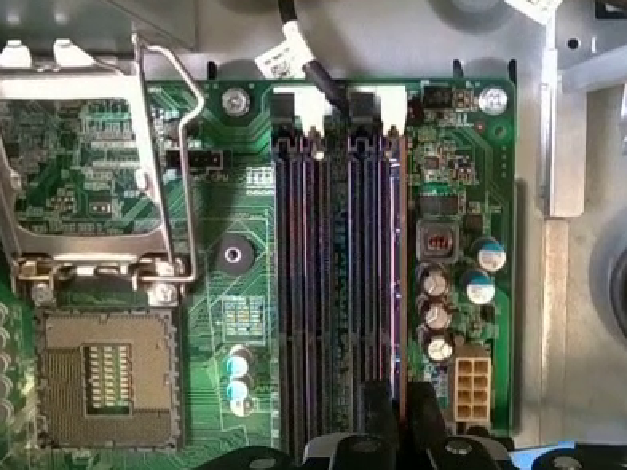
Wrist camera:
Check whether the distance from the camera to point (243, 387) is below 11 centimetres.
no
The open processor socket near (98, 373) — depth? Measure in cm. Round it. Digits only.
19
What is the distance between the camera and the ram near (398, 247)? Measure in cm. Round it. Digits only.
17
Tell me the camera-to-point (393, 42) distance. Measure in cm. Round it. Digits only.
18
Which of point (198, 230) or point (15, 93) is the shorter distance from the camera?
point (15, 93)
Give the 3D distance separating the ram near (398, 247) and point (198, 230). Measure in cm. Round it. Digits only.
6
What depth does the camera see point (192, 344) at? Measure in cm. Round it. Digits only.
19
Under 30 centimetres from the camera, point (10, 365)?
yes
